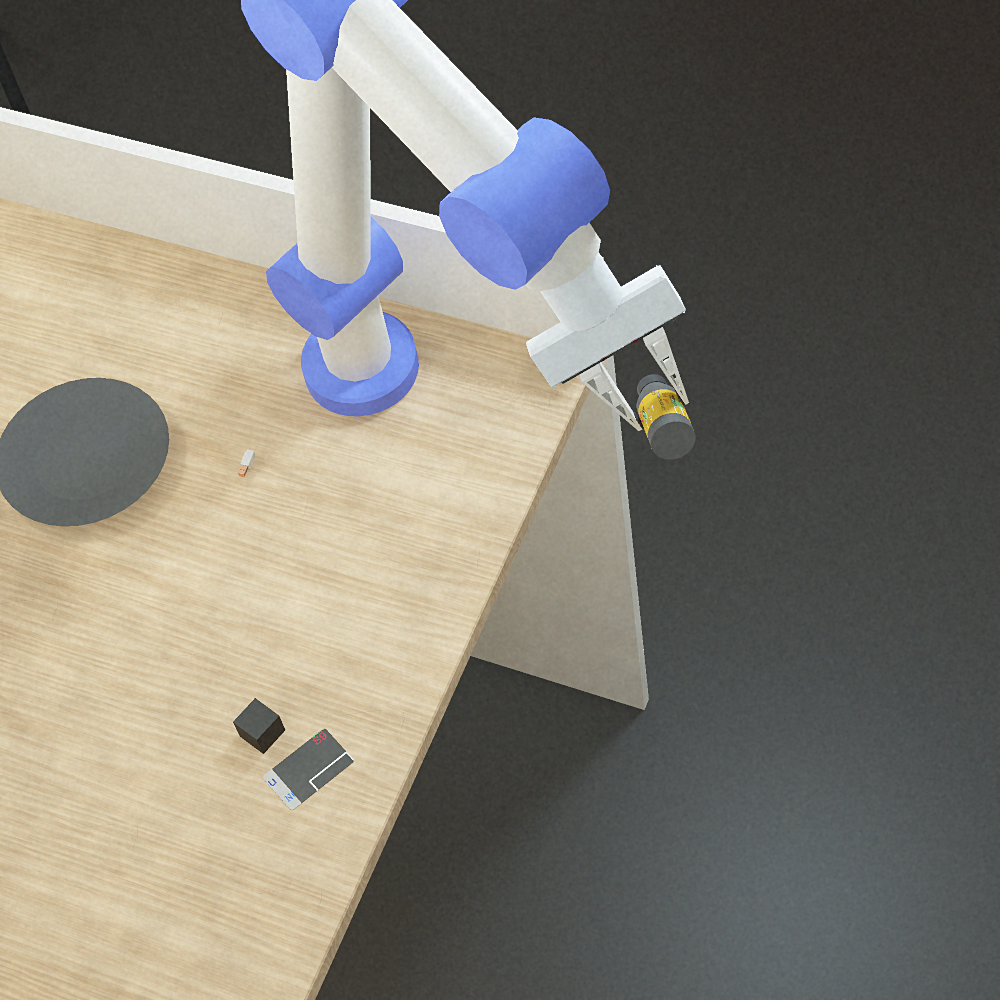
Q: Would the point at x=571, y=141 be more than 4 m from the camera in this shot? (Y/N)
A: N
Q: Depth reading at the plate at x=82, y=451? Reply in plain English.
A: The camera's distance to the plate at x=82, y=451 comes out to 2.52 m.
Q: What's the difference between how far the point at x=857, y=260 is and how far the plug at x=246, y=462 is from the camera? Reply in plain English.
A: With the plug at x=246, y=462 set to zero depth, the point at x=857, y=260 sits at 1.25 m.
